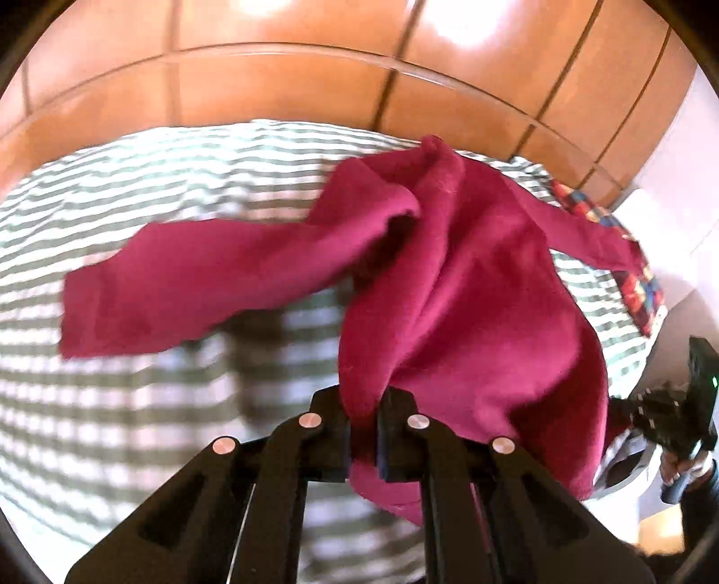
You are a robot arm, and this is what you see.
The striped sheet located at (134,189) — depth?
217 millimetres
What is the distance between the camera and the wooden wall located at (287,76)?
334 millimetres
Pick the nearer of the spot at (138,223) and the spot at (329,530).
The spot at (329,530)
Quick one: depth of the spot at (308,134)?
326 millimetres
